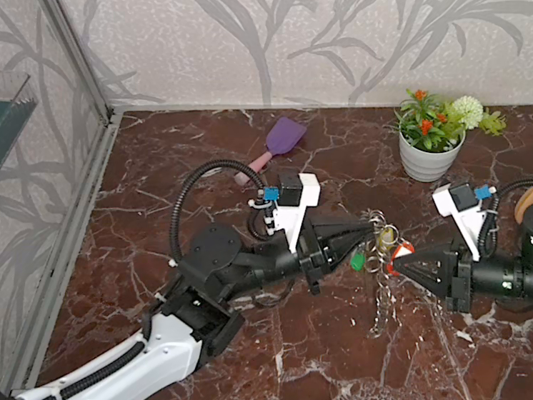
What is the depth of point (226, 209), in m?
1.05
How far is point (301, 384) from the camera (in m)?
0.84
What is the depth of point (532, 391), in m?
0.84
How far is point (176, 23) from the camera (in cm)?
109.0
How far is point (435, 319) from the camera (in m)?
0.91
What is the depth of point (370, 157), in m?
1.14
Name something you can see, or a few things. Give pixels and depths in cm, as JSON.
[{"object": "white pot with flowers", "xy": [431, 134], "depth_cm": 99.2}, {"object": "purple pink toy spatula", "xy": [284, 134], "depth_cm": 117.5}]
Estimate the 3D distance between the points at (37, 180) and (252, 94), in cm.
48.7
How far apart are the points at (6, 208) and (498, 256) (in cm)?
82.5
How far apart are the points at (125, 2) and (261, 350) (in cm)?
71.8
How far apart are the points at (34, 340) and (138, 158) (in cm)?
40.2
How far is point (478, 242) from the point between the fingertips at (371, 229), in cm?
13.5
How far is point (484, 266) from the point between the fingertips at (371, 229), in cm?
14.3
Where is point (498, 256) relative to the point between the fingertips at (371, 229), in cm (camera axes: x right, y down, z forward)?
14.5, 2.4, -5.3
